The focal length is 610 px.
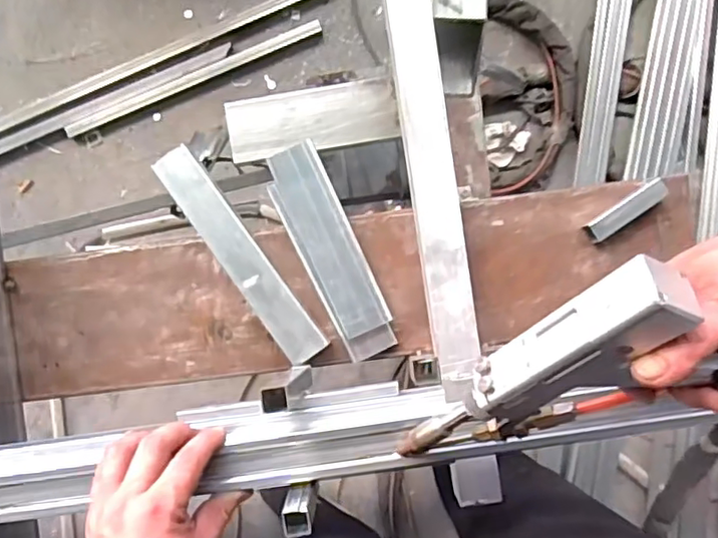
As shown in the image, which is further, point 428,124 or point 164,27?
point 164,27

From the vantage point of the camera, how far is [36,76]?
4.193ft

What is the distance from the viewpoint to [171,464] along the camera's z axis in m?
0.436

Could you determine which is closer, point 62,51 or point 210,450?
point 210,450

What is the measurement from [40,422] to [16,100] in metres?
0.683

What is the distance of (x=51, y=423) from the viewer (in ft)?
4.209

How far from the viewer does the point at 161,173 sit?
58.5 centimetres

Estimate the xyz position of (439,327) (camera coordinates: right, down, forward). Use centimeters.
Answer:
(7.7, 5.6, 58.6)

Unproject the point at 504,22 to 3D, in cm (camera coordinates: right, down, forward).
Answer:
(29.8, -50.5, 128.6)

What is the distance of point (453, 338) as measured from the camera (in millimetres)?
582

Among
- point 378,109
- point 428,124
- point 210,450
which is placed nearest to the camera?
point 210,450

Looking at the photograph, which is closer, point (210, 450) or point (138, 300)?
point (210, 450)

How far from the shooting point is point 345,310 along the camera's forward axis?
60.5cm

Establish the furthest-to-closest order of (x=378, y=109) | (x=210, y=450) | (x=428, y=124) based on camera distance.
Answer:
(x=378, y=109), (x=428, y=124), (x=210, y=450)

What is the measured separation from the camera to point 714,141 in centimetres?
126.5

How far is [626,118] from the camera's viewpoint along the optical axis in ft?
4.192

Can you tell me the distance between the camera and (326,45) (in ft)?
4.175

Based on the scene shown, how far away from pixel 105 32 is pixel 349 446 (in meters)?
1.151

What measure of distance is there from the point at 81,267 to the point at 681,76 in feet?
3.957

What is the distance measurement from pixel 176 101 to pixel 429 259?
0.898 m

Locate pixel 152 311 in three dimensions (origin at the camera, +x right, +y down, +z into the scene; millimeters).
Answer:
(-215, 44, 630)

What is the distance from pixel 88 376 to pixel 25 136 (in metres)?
0.869

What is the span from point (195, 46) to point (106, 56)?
0.612ft
